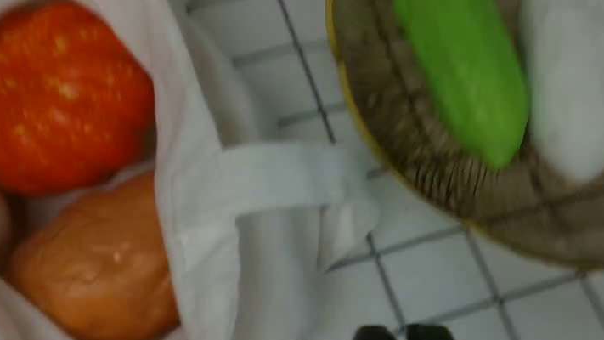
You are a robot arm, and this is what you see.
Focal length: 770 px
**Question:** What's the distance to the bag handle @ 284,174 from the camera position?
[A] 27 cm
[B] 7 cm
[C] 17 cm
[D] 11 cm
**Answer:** A

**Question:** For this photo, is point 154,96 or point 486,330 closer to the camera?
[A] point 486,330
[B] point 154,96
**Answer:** B

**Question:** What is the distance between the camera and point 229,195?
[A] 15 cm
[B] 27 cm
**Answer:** B

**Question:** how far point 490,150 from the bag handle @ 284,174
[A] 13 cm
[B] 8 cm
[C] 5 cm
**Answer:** A

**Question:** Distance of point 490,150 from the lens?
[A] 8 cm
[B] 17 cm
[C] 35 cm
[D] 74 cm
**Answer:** C

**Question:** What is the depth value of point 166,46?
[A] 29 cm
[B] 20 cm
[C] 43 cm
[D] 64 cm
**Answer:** A

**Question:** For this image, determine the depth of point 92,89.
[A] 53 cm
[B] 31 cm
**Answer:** B

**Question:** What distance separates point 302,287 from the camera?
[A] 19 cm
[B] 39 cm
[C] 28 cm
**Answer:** C

